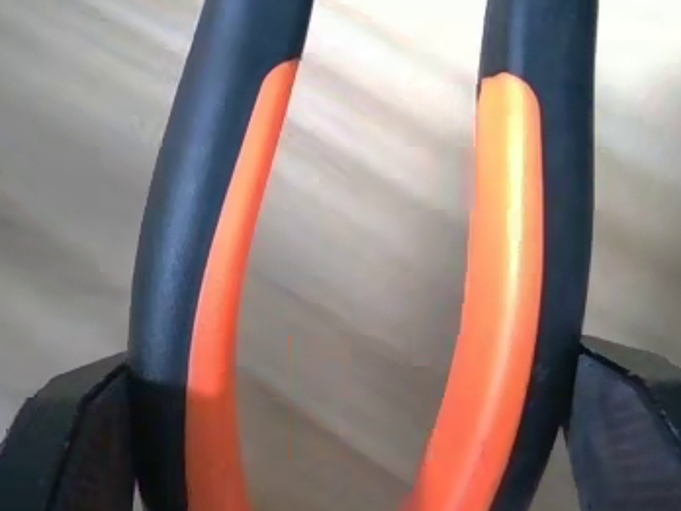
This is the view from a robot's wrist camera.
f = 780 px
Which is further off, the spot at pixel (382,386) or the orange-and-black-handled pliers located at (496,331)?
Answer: spot at pixel (382,386)
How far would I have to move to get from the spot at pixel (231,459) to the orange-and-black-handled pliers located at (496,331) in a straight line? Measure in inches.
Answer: 1.3
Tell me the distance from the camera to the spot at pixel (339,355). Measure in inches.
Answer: 5.7
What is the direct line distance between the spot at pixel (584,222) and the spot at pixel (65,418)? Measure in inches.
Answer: 2.3
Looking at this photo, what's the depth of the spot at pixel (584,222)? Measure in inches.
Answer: 3.5
